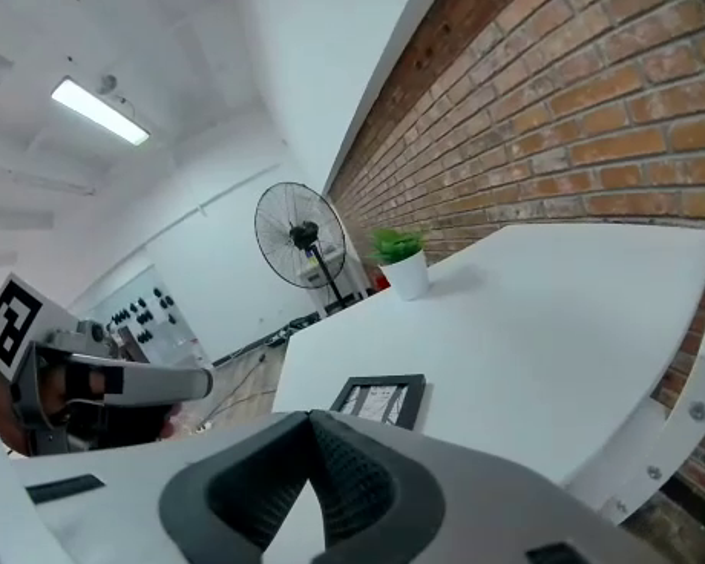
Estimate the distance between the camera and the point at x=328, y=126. 4 ft
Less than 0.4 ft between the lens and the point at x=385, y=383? No
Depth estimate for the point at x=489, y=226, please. 3 ft
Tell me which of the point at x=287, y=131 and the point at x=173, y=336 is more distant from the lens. The point at x=173, y=336
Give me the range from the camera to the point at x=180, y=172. 8 ft
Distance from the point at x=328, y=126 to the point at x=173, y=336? 15 ft
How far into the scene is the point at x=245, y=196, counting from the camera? 9 ft
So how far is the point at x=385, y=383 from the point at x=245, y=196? 10 ft
